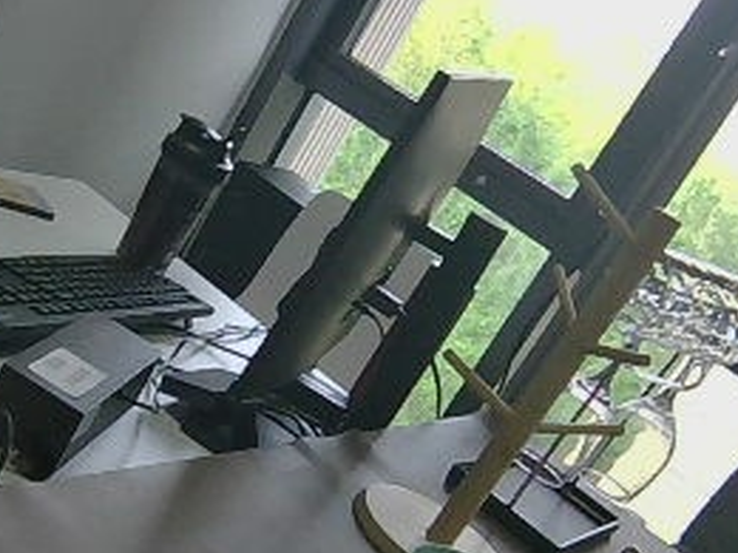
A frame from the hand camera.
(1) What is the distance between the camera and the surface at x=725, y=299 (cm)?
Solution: 105.7cm, roughly.
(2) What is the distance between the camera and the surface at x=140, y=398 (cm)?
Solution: 130.1cm, roughly.
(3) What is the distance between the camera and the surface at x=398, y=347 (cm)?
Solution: 132.0cm, roughly.
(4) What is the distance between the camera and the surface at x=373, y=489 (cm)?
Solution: 112.9cm, roughly.
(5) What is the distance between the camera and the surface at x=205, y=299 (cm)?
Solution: 168.2cm, roughly.
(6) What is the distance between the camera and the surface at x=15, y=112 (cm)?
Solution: 251.7cm, roughly.
